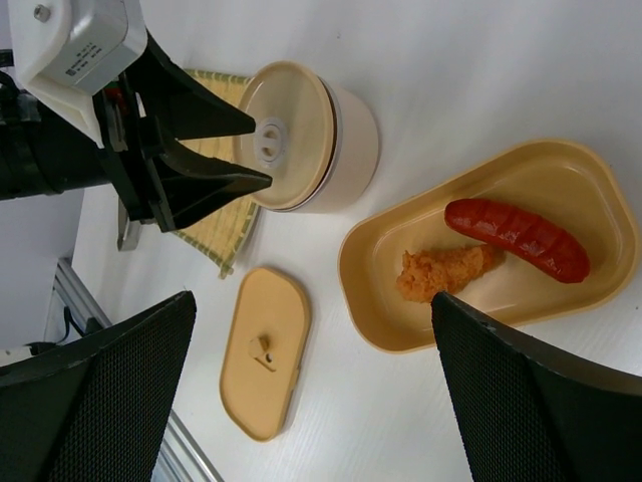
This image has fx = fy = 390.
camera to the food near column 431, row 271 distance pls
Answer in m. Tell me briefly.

Looks like 0.271 meters.

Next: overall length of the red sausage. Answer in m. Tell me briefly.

close to 0.090 meters

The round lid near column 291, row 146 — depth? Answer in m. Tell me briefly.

Maybe 0.306 meters.

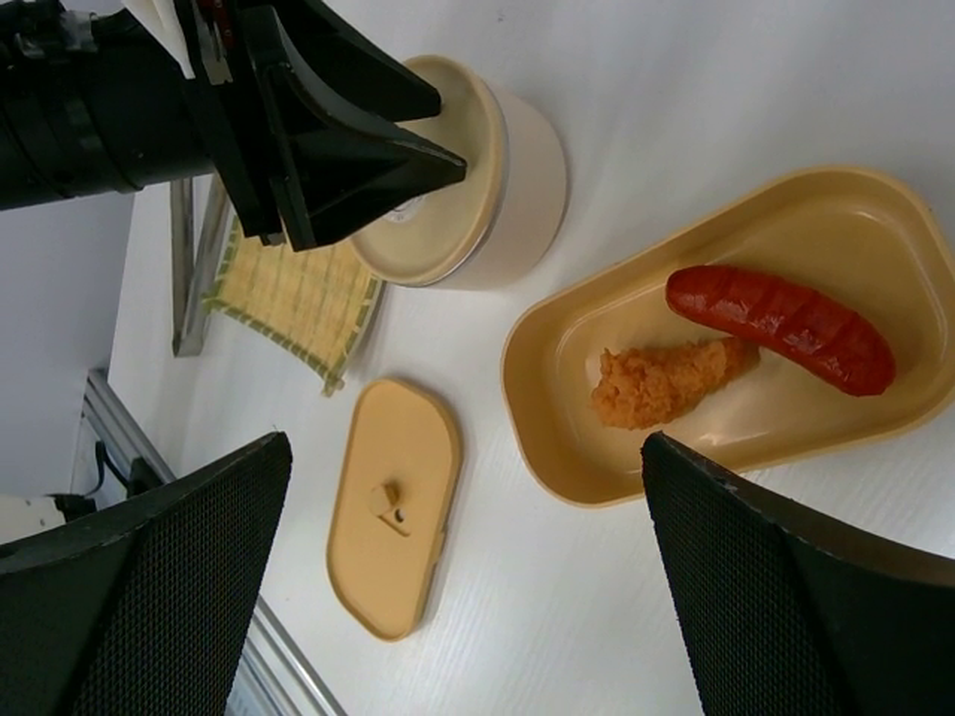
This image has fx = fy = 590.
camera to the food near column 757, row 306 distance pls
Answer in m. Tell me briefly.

Looks like 0.232 meters.

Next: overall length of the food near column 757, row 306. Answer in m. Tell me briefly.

close to 0.089 meters

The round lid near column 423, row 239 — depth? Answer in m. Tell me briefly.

Maybe 0.297 meters.

